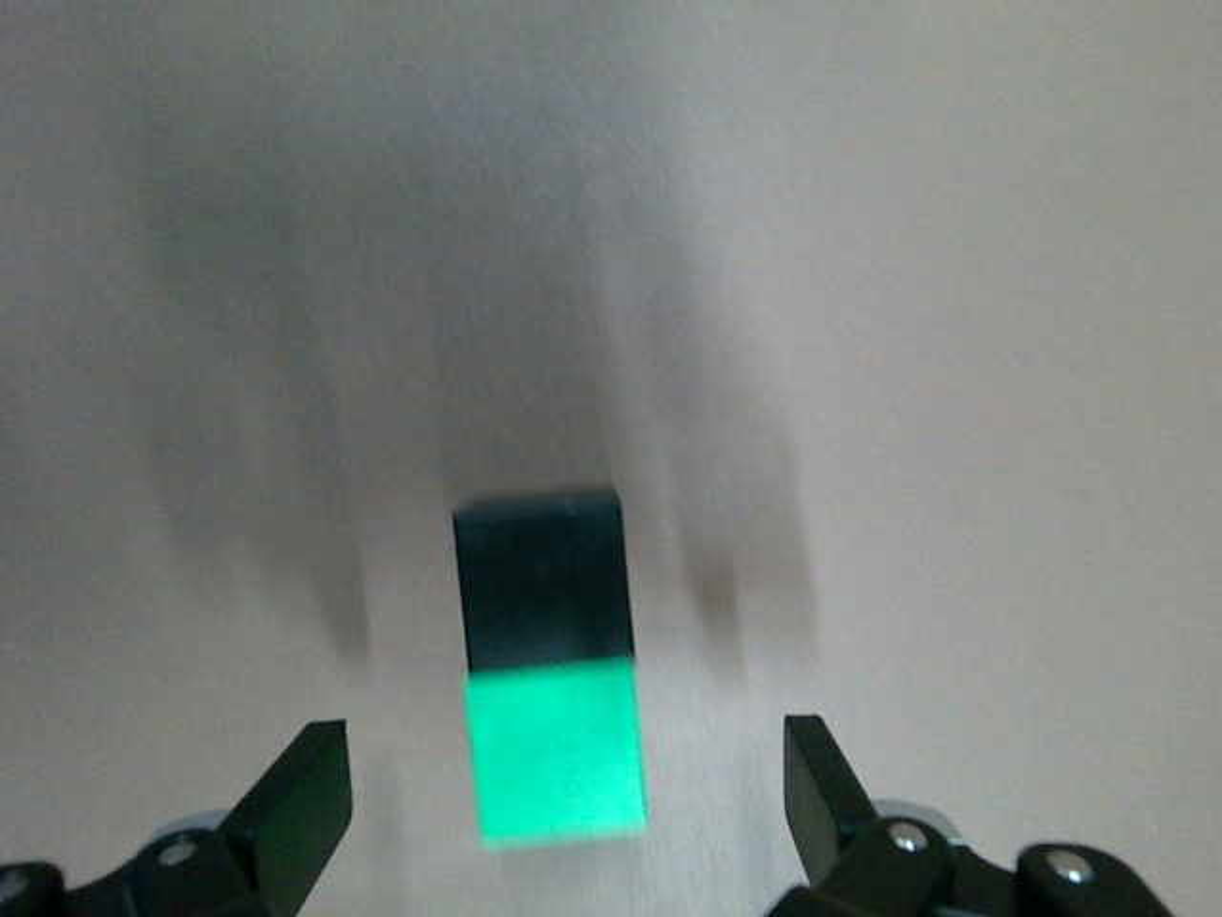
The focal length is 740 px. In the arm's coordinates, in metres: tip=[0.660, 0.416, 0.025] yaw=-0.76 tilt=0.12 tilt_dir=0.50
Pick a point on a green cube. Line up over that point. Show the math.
Green cube: at (556, 751)
Going straight down, the gripper lands at: (566, 730)
Error right in the picture ≈ -0.001 m
Error up in the picture ≈ 0.005 m (measured parallel to the ground, though from here the point appears below the landing spot)
Picture right, in the arm's axes = (cos(yaw), sin(yaw)) = (cos(-0.76), sin(-0.76)) = (0.725, -0.689)
Picture up, in the arm's axes = (-sin(yaw), cos(yaw)) = (0.689, 0.725)
Move = error right × picture right + error up × picture up = -0.001 × (0.725, -0.689) + 0.005 × (0.689, 0.725) = (0.003, 0.004) m
Target = tip + move = (0.660, 0.416) + (0.003, 0.004) = (0.663, 0.420) m
Distance to move = √(0.003² + 0.004²) = 0.005 m
Lined up to begin with (within 0.02 m)? 0.005 < 0.02, so yes
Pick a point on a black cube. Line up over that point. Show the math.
Black cube: at (545, 575)
Going straight down, the gripper lands at: (566, 730)
Error right in the picture ≈ -0.003 m
Error up in the picture ≈ 0.038 m
Picture right, in the arm's axes = (cos(yaw), sin(yaw)) = (cos(-0.76), sin(-0.76)) = (0.725, -0.689)
Picture up, in the arm's axes = (-sin(yaw), cos(yaw)) = (0.689, 0.725)
Move = error right × picture right + error up × picture up = -0.003 × (0.725, -0.689) + 0.038 × (0.689, 0.725) = (0.024, 0.030) m
Target = tip + move = (0.660, 0.416) + (0.024, 0.030) = (0.684, 0.446) m
Distance to move = √(0.024² + 0.030²) = 0.038 m
Lined up to begin with (within 0.02 m)? 0.038 ≥ 0.02, so no
